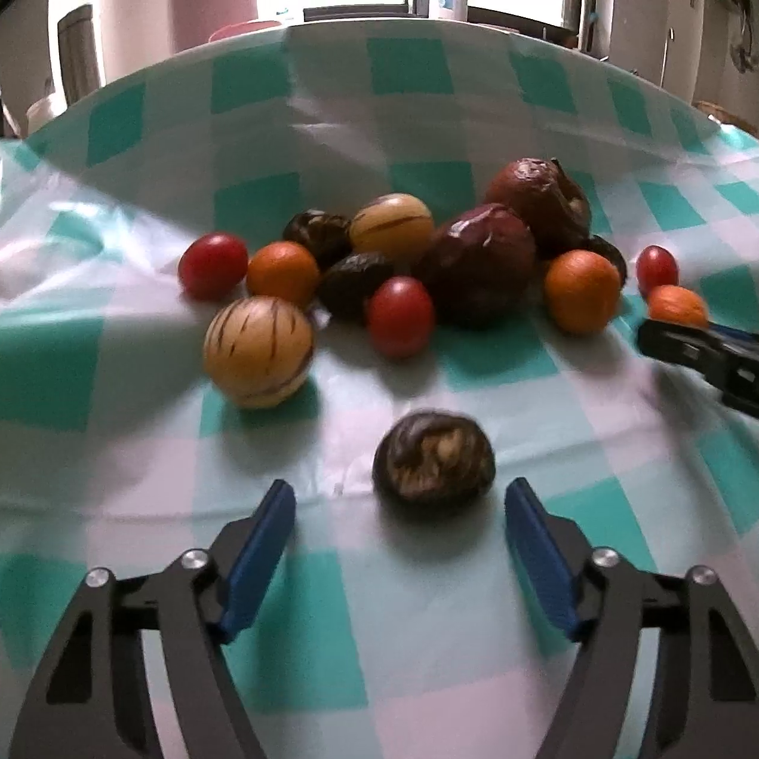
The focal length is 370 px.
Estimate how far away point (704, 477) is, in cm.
12.8
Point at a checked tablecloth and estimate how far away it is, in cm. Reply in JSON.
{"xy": [125, 532], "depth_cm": 11.1}
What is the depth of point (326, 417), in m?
0.151
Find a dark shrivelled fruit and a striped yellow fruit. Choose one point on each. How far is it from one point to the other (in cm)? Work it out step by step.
Dark shrivelled fruit: at (433, 460), depth ≈ 11.3 cm
Striped yellow fruit: at (260, 352), depth ≈ 12.4 cm
Gap across the image ≈ 7.0 cm
Depth gap = 12.4 - 11.3 = 1.1 cm
Straight-line distance = sqrt(gap across the image^2 + depth gap^2) = sqrt(7.0^2 + 1.1^2) = 7.1 cm
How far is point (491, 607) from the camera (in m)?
0.104
